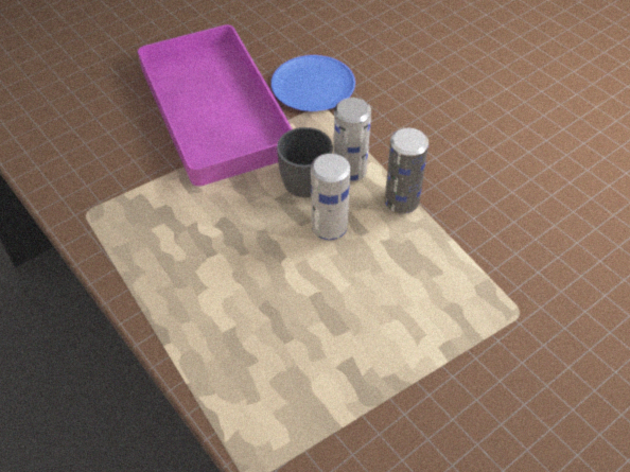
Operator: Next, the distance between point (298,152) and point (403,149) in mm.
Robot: 206 mm
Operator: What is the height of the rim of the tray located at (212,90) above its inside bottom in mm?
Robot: 35 mm
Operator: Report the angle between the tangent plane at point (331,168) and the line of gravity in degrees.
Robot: 90 degrees
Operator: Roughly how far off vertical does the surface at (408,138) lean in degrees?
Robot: 90 degrees
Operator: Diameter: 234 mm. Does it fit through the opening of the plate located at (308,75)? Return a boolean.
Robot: false
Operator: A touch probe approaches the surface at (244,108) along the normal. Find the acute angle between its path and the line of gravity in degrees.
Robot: 0 degrees
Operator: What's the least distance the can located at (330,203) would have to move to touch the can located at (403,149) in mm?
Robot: 68 mm
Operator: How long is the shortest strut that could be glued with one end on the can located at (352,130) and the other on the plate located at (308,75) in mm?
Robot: 110 mm
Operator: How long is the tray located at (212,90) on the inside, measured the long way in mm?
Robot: 312 mm
